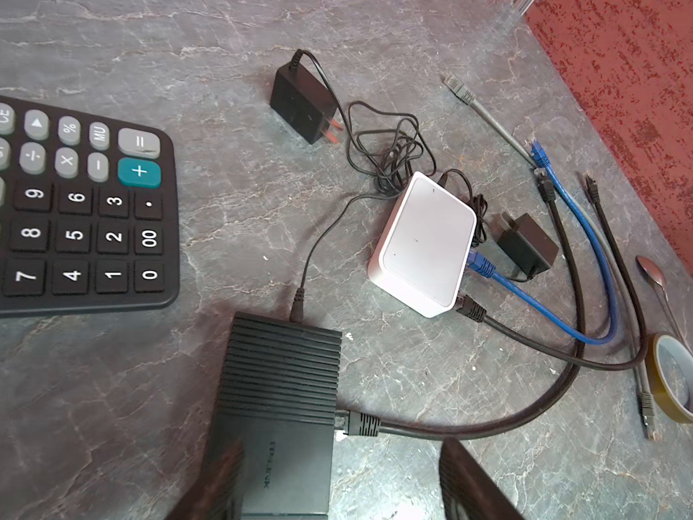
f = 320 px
Before approaching the calculator, how far must I move horizontally and vertically to be lined up?
left 15.7 centimeters, then up 5.2 centimeters
Is the plug at (304,103) positioned to the left or right of the gripper in this frame?
left
Fingertips to the white box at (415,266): how far?
17.1 centimeters
How deep is the calculator relative to the fingertips, in the gripper's pointing direction?
10.7 centimeters
Vertical misalignment, gripper frame, to the plug at (304,103): how much and which way?
up 9.1 centimeters
How far does the camera sit from the plug at (304,103)?
25.3 centimeters
